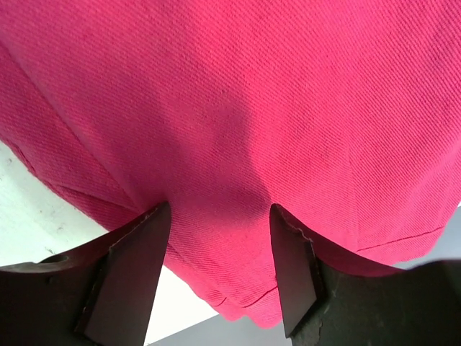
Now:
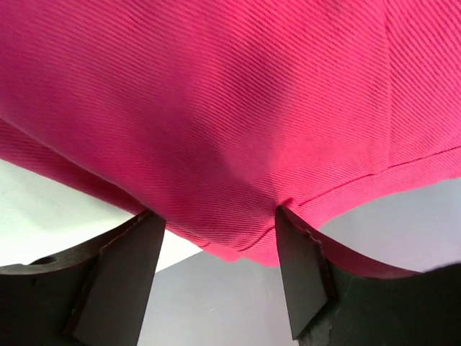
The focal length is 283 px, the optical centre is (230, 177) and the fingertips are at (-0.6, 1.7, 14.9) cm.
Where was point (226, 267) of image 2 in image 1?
[227, 329]
